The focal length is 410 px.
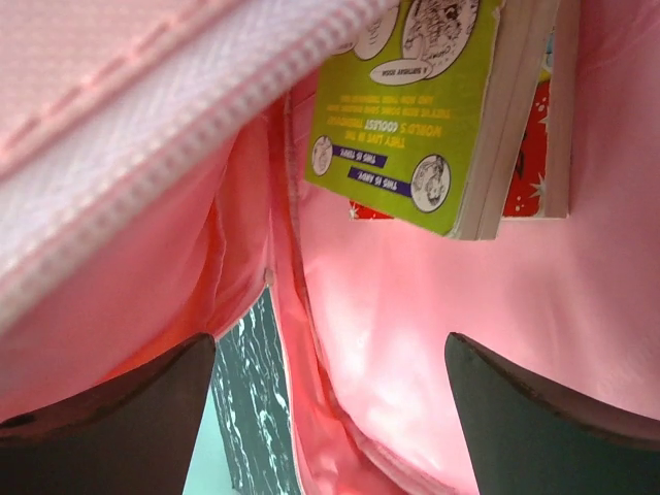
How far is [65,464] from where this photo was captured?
6.9 centimetres

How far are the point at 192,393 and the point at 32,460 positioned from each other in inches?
2.24

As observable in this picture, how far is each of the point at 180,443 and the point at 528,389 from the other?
3.61 inches

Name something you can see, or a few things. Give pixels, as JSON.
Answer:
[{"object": "green comic-style book", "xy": [413, 114]}, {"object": "red starred book", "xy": [528, 155]}]

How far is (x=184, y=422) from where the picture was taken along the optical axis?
113 millimetres

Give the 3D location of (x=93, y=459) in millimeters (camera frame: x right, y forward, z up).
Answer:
(-46, 76, -39)

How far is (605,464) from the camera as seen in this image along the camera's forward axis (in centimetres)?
6.2

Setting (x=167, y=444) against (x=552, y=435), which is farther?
(x=167, y=444)

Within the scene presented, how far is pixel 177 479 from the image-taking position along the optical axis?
113 mm

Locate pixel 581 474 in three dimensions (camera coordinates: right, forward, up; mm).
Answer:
(42, 69, -38)

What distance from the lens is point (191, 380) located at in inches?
4.60

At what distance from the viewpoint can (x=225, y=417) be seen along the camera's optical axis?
786 mm

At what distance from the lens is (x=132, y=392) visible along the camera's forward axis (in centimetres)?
8.8

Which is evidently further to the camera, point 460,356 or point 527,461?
point 460,356

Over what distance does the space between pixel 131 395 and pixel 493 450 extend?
0.089 meters

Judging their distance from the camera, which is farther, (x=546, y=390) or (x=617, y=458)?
(x=546, y=390)

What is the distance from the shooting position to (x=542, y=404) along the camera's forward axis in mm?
79

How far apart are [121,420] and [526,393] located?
0.280 feet
